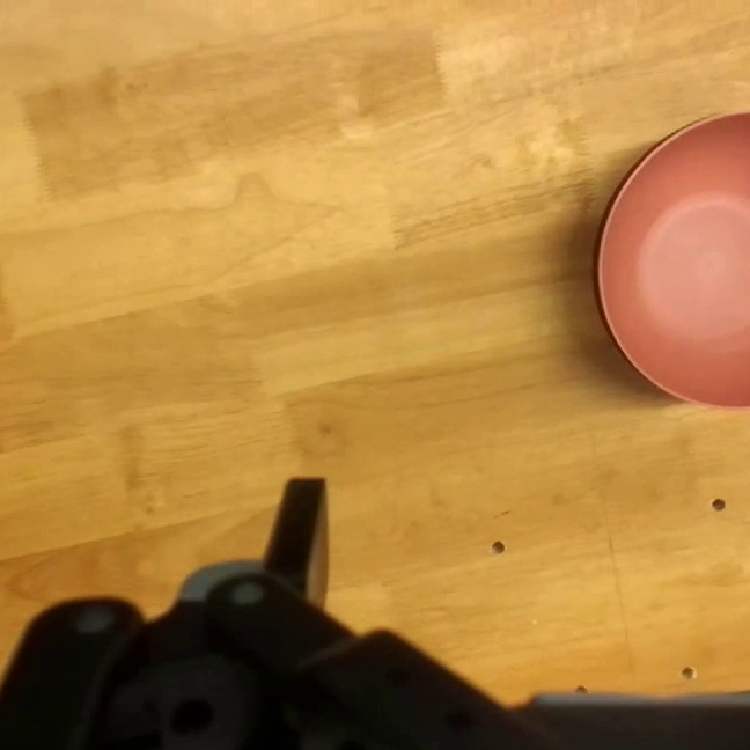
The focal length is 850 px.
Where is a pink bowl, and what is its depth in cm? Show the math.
Position in the image: (749, 235)
Edges: (745, 114), (745, 406)
Size in the image = 406 - 114 = 292 px
Actual size: about 18.0 cm
Depth = focal length * actual size / size in the image = 850 * 18.0 / 292 = 52.4 cm
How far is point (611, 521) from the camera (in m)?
0.612
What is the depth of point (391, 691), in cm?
8.8
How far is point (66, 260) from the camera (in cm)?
57.5
